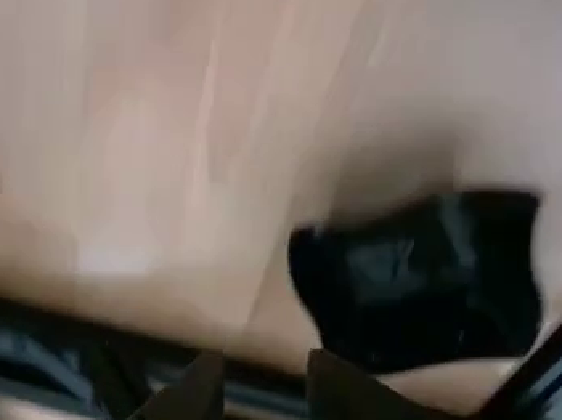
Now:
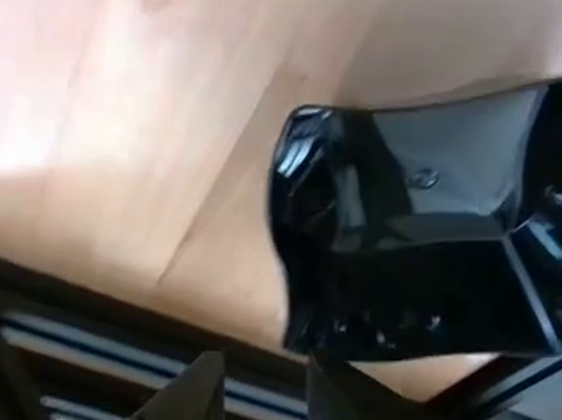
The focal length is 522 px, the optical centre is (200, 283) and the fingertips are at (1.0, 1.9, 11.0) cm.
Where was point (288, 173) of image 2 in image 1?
[301, 261]
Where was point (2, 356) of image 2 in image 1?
[145, 395]
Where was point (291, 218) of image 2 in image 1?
[311, 288]
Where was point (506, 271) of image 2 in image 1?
[470, 309]
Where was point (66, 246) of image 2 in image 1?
[179, 316]
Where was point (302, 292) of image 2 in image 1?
[330, 332]
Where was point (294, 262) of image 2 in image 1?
[319, 313]
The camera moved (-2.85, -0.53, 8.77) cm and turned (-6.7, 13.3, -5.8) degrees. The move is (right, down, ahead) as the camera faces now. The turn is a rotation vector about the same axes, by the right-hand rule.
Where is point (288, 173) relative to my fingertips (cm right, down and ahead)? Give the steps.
Match in image 1: (301, 261)
Lens distortion: small
Corrected for the turn = (301, 261) rotated by (6.7, -13.3, 5.8) degrees = (184, 204)
Parallax in x = 184 - 288 = -104 px
Pixels from centre = 184 - 200 = -16 px
Depth = (focal length × move right - pixels from centre × move ahead) / parallax = (522 × (-2.85) - (-16) × 8.77) / (-104) = (-1487.7 - (-140.32)) / (-104) = -1347.38 / (-104) = 13.0 cm
Right of the camera = (x - centre x) × depth / focal length = (288 - 200) × 13.0 / 522 = 2.2 cm
Down from the camera = (y - centre y) × depth / focal length = (173 - 283) × 13.0 / 522 = -2.7 cm
Offset = (right, down, depth) - fingertips = (2.2, -2.7, 13.0) - (1.0, 1.9, 11.0) = (1.2, -4.6, 2.0) cm
Between the fingers? no
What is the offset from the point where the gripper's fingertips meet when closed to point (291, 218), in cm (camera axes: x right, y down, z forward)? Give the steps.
Match in image 1: (311, 288)
Lens distortion: small
Corrected for the turn = (311, 288) rotated by (6.7, -13.3, 5.8) degrees = (191, 232)
Parallax in x = 191 - 291 = -100 px
Pixels from centre = 191 - 200 = -9 px
Depth = (focal length × move right - pixels from centre × move ahead) / parallax = (522 × (-2.85) - (-9) × 8.77) / (-100) = (-1487.7 - (-78.93)) / (-100) = -1408.77 / (-100) = 14.1 cm
Right of the camera = (x - centre x) × depth / focal length = (291 - 200) × 14.1 / 522 = 2.5 cm
Down from the camera = (y - centre y) × depth / focal length = (218 - 283) × 14.1 / 522 = -1.8 cm
Offset = (right, down, depth) - fingertips = (2.5, -1.8, 14.1) - (1.0, 1.9, 11.0) = (1.5, -3.7, 3.1) cm
Between the fingers? no
